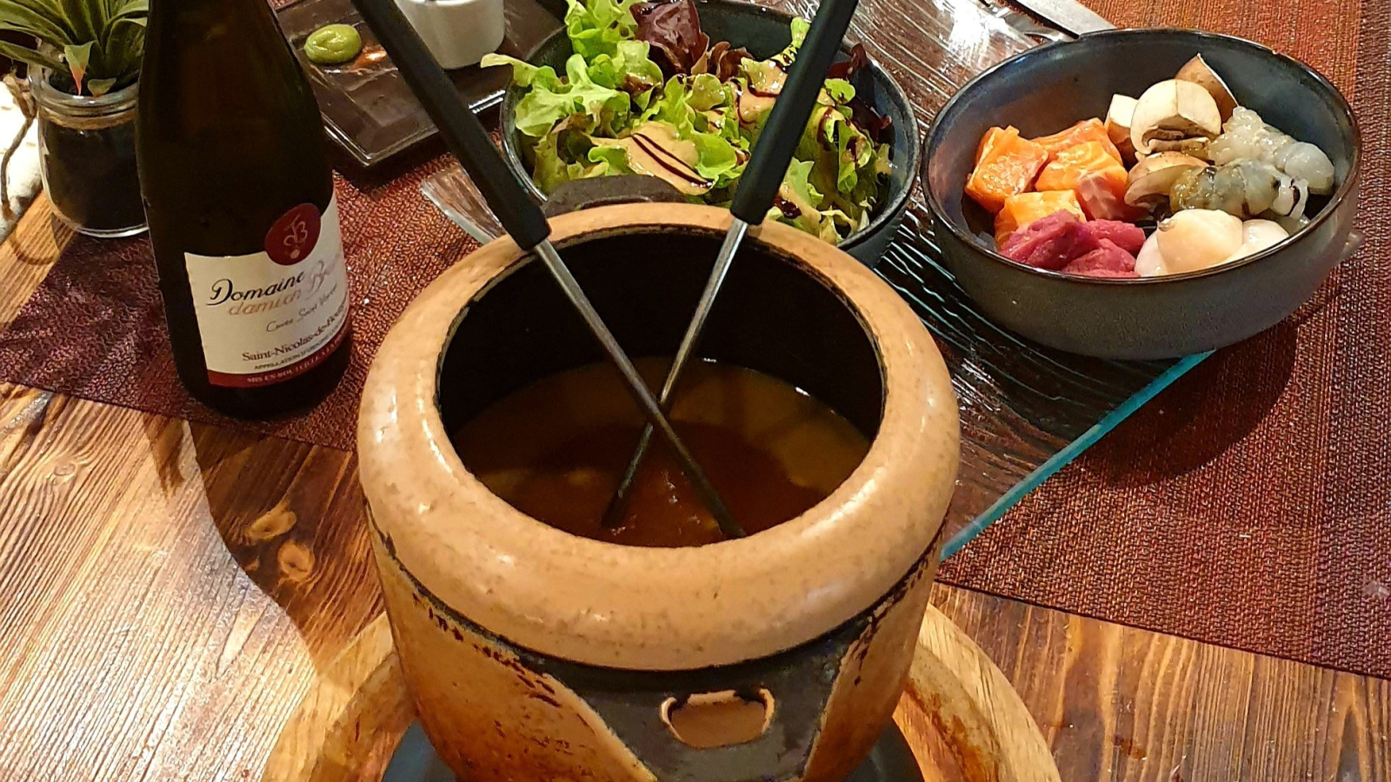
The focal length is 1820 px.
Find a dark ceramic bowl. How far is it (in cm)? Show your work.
Position in the image: (1137, 301)
Endpoints: (928, 196), (1354, 196)
Span in pixels = 1354 - 928 = 426 px
Actual span ≈ 18.2 cm
Depth = focal length · actual span / span in pixels = 1820 · 18.2 / 426 = 77.8 cm
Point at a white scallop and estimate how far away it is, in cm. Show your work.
Position in the image: (1198, 240)
Endpoints: (1159, 249), (1241, 227)
Span in pixels = √((1241 - 1159)² + (249 - 227)²) = 85 px
Actual span ≈ 3.6 cm
Depth = focal length · actual span / span in pixels = 1820 · 3.6 / 85 = 77.1 cm
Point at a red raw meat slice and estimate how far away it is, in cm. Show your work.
Position in the image: (1049, 242)
Endpoints: (1001, 251), (1142, 237)
Span in pixels = √((1142 - 1001)² + (251 - 237)²) = 142 px
Actual span ≈ 6.2 cm
Depth = focal length · actual span / span in pixels = 1820 · 6.2 / 142 = 79.5 cm
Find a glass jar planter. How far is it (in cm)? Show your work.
Position in the image: (89, 157)
Endpoints: (48, 71), (115, 235)
Span in pixels = √((115 - 48)² + (235 - 71)²) = 177 px
Actual span ≈ 7.6 cm
Depth = focal length · actual span / span in pixels = 1820 · 7.6 / 177 = 78.1 cm
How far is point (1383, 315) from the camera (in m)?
0.791
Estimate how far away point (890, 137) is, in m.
0.857
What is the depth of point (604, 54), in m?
0.879
